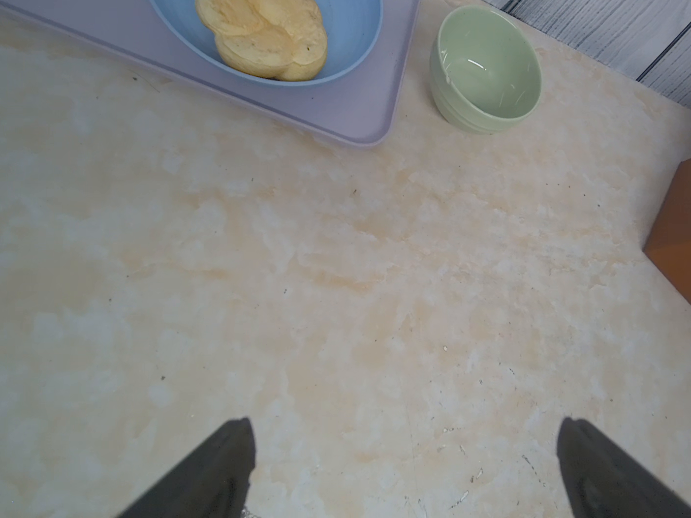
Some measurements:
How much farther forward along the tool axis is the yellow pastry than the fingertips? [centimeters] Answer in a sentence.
I'd say 25.2 cm.
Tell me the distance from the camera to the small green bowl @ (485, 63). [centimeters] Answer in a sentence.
I'd estimate 34.6 cm.
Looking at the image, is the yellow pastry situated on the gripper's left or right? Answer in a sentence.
Pretty sure it's left.
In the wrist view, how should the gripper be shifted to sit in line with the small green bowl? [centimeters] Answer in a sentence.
That's 9.5 cm right and 8.6 cm up.
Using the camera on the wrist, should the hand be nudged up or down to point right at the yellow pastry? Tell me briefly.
Up.
